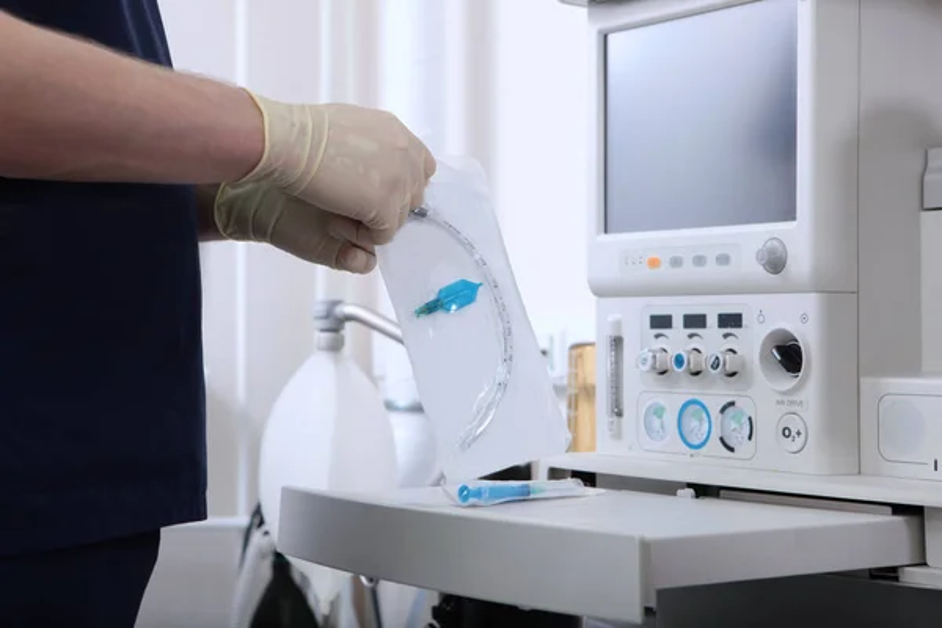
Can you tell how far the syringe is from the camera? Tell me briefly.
194 cm, roughly.
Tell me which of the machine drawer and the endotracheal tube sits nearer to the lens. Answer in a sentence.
The machine drawer is nearer the lens.
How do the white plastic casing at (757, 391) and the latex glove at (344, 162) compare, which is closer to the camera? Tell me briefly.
The latex glove, I think.
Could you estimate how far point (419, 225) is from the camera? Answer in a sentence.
Point (419, 225) sits about 197 cm away.
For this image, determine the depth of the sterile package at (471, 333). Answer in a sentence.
It's roughly 195 cm from the lens.
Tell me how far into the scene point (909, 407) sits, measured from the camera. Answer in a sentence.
The depth is 201 cm.
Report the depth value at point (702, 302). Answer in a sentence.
That's 216 cm.
